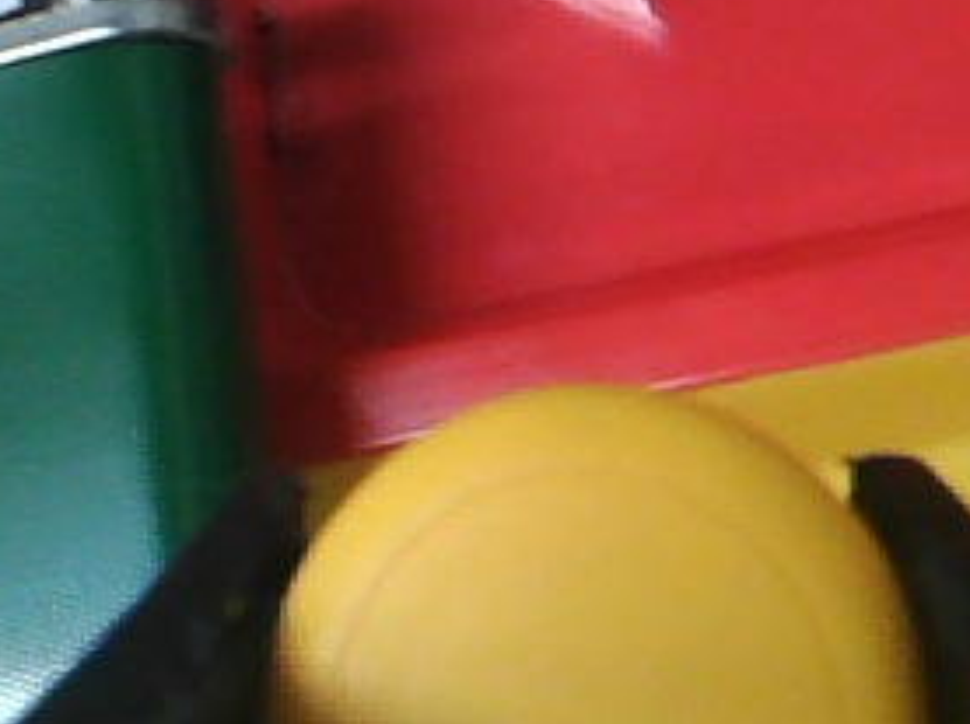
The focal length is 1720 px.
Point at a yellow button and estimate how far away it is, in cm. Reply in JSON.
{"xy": [604, 711], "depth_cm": 8.6}
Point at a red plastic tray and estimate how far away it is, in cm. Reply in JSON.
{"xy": [908, 113], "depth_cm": 26.8}
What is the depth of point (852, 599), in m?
0.090
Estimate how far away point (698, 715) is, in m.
0.086
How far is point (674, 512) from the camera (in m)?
0.090
